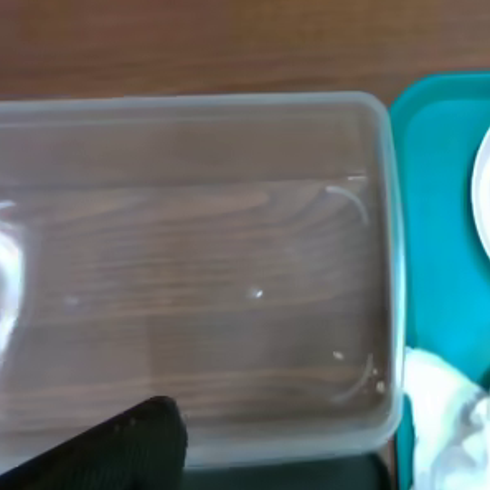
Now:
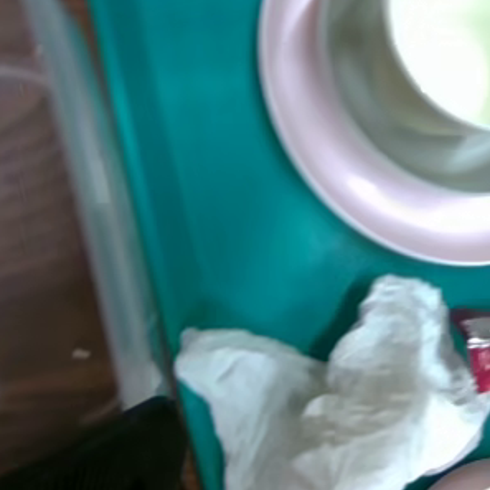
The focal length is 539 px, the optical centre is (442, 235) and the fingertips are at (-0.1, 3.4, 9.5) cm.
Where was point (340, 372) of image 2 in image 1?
out of view
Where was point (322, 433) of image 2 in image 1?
[484, 422]
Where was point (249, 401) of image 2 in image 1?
[436, 405]
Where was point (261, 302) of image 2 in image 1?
[452, 342]
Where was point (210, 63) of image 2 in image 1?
[441, 190]
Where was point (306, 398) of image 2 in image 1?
[473, 406]
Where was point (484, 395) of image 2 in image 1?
out of view
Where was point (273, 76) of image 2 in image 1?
[479, 198]
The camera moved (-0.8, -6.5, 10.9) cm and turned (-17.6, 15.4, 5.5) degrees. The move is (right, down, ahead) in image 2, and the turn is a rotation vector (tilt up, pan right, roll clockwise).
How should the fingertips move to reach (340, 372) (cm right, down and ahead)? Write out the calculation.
Match in image 1: out of view, so can't triangulate
Estimated depth ≈ 21.8 cm
Right of the camera = (x - centre x) × depth / focal length = (340 - 442) × 21.8 / 539 = -4.1 cm
Down from the camera = (y - centre y) × depth / focal length = (372 - 235) × 21.8 / 539 = 5.5 cm
From the fingertips = (right, down, depth) - fingertips = (-4.1, 5.5, 21.8) - (-0.1, 3.4, 9.5) = (-4.0, 2.1, 12.3) cm
Between the fingers? no
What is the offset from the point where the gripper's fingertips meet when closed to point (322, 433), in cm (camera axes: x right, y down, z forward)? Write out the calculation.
Match in image 1: (484, 422)
Lens distortion: small
With the camera's turn undone = (484, 422) rotated by (17.6, -15.4, -5.5) degrees = (348, 252)
Shift in y = 252 - 433 = -181 px
Pixels from centre = 252 - 235 = 17 px
Depth = (focal length × move down - pixels from centre × move ahead) / shift = (539 × (-6.5) - 17 × 10.9) / (-181) = (-3503.5 - 185.3) / (-181) = -3688.8 / (-181) = 20.4 cm
Right of the camera = (x - centre x) × depth / focal length = (322 - 442) × 20.4 / 539 = -4.5 cm
Down from the camera = (y - centre y) × depth / focal length = (433 - 235) × 20.4 / 539 = 7.5 cm
From the fingertips = (right, down, depth) - fingertips = (-4.5, 7.5, 20.4) - (-0.1, 3.4, 9.5) = (-4.4, 4.1, 10.9) cm
Between the fingers? no
